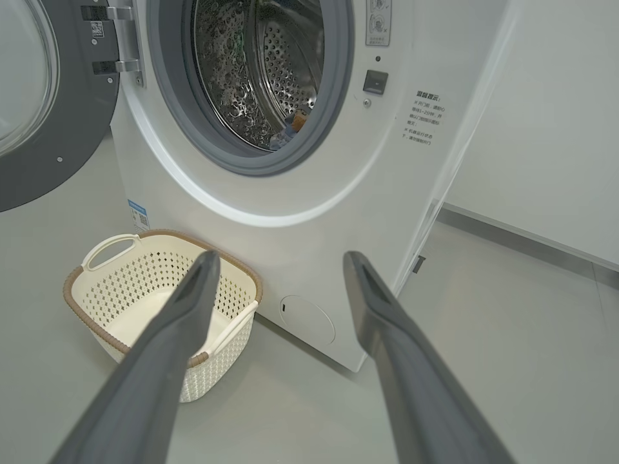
[request] Distance from camera: which is greater, the spot at pixel (362, 114) or the spot at pixel (471, 101)?
[reply] The spot at pixel (362, 114) is further away.
[request] Distance from camera: which is greater, the spot at pixel (501, 276) or the spot at pixel (110, 92)?
[reply] The spot at pixel (501, 276) is further away.
[request] Distance from camera: which is greater, the spot at pixel (47, 156) or the spot at pixel (382, 116)?
[reply] The spot at pixel (47, 156) is further away.
[request] 23in: is the spot at pixel (579, 144) farther than that from the camera? Yes or no?
[reply] Yes.
